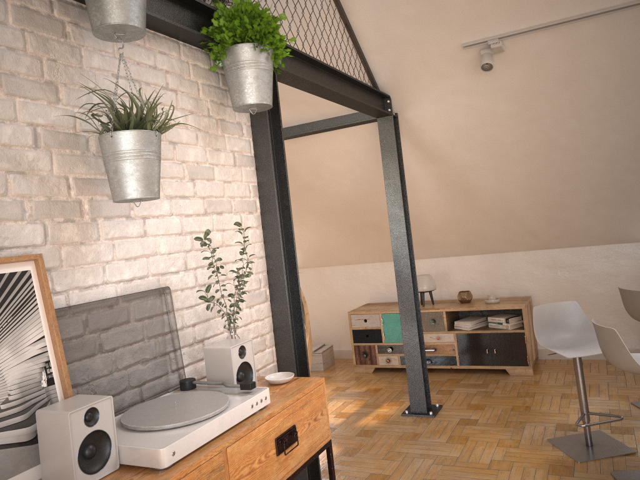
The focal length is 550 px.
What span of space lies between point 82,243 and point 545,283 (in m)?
4.81

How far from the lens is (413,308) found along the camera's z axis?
431cm

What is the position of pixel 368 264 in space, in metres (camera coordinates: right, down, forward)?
(0.55, 0.54, 6.30)

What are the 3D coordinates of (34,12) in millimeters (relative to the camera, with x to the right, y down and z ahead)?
(-861, -615, 1668)

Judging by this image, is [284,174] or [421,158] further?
[421,158]

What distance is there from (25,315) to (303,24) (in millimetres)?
3074

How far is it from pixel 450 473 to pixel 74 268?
258 centimetres

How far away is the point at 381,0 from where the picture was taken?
3.72m

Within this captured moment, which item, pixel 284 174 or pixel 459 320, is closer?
pixel 284 174

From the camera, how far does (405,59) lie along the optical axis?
4044 millimetres

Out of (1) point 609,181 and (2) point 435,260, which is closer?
(1) point 609,181

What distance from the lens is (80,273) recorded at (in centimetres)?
171

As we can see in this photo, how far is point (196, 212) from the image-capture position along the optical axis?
224 cm

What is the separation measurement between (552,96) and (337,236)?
2705 millimetres

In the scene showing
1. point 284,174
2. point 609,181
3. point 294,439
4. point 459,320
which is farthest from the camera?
point 459,320

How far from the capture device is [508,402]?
172 inches

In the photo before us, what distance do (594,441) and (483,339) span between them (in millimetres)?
1739

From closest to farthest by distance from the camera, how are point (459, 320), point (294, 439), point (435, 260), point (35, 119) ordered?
point (35, 119), point (294, 439), point (459, 320), point (435, 260)

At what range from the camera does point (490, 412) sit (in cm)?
421

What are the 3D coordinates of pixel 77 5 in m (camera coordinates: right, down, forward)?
(-0.80, -0.69, 1.82)

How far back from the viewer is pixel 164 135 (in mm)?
2121

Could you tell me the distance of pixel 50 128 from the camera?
5.50ft

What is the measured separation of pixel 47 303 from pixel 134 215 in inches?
19.5
